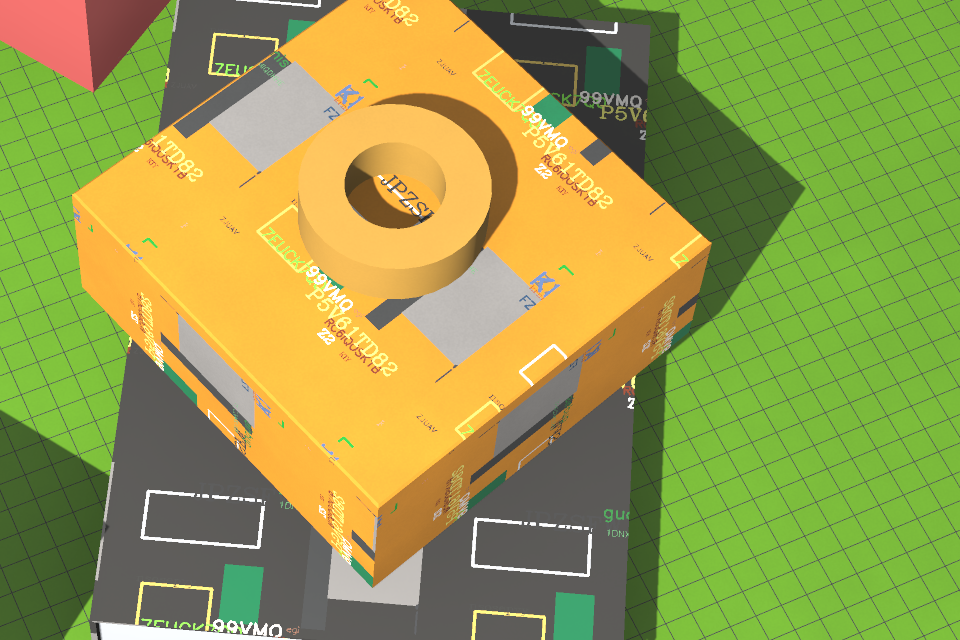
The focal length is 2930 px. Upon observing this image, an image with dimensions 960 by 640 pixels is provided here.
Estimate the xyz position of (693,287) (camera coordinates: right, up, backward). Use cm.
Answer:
(7.0, 1.1, -96.0)

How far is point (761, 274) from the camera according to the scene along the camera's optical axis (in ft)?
3.407

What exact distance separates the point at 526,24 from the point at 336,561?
222mm

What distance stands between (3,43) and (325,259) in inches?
8.32

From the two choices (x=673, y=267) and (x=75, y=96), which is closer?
(x=673, y=267)

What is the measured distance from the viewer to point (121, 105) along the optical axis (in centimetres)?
105.6

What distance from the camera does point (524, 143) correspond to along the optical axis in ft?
3.128

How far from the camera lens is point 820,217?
1.052m

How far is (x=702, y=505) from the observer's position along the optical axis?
0.993m

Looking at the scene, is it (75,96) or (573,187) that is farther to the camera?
(75,96)

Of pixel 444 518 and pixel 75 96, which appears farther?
pixel 75 96

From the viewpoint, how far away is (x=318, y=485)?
3.012 ft

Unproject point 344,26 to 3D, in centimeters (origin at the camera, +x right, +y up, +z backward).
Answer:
(-4.5, 9.7, -97.1)

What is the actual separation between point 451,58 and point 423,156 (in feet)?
0.170

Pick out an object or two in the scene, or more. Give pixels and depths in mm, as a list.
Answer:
- box [359, 367]: 909 mm

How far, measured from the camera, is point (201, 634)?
3.074 feet

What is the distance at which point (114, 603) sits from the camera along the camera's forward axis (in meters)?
0.931

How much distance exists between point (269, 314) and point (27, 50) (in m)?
0.200
